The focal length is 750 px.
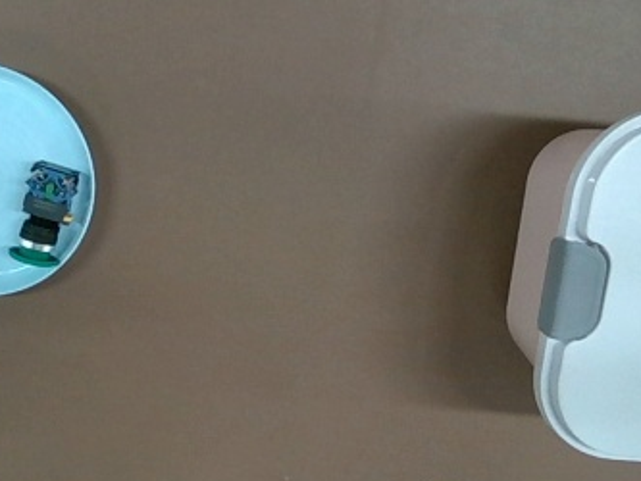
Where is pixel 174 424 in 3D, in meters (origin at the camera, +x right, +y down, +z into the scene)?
(-0.128, 0.159, 0.642)

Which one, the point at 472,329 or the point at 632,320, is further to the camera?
the point at 472,329

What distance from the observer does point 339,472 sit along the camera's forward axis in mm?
672

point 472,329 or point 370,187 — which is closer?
point 370,187

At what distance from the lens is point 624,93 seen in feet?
2.055

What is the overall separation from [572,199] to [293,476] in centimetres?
34.8

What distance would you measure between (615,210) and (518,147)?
0.493ft

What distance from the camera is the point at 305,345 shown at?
0.641 m

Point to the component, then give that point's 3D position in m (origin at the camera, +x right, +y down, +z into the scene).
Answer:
(45, 208), at (-0.213, -0.024, 0.559)

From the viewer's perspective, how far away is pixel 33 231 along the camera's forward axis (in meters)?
0.566

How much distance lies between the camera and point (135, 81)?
1.882ft

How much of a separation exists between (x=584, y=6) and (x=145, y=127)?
0.362 metres

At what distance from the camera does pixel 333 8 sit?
0.581 meters

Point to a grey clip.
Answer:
[574,291]

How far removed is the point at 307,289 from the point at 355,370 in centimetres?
8.5

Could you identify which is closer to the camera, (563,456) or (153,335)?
(153,335)

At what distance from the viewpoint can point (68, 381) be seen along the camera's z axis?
2.038ft

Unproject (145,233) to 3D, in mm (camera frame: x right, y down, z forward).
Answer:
(-144, -5, 602)

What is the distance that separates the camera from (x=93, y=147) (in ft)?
1.906
